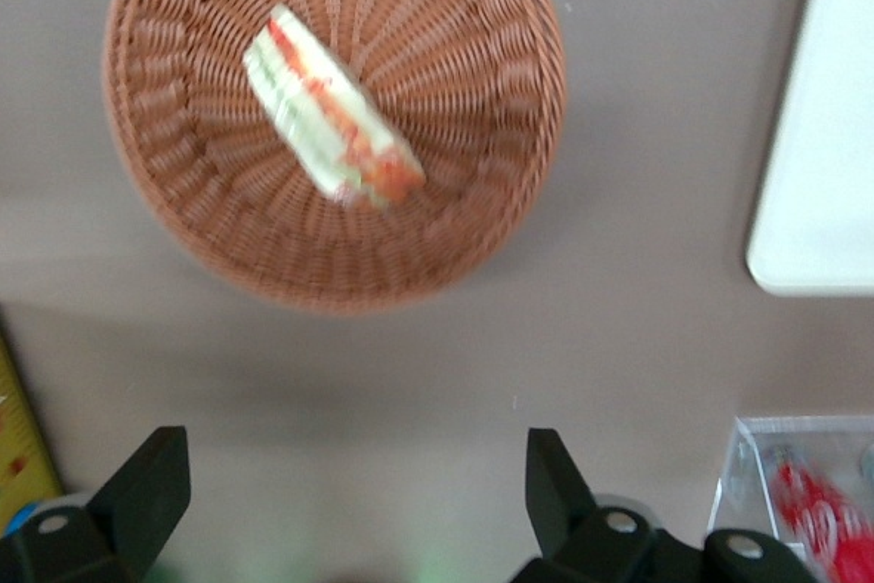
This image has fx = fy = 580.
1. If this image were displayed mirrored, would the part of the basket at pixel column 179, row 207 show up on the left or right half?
Right
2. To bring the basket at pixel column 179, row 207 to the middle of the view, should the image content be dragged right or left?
Right
